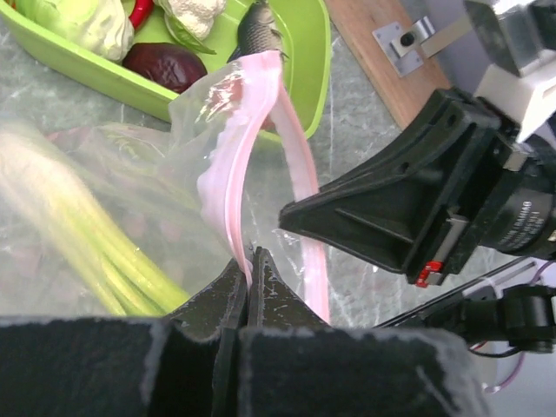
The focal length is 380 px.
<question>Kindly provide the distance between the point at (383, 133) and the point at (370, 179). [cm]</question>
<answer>46.0 cm</answer>
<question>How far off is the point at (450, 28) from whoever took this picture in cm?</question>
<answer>65.0 cm</answer>
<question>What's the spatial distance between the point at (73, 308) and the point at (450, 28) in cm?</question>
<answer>70.3 cm</answer>
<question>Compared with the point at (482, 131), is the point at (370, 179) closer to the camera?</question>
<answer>no</answer>
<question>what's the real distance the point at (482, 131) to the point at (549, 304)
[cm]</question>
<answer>43.0 cm</answer>
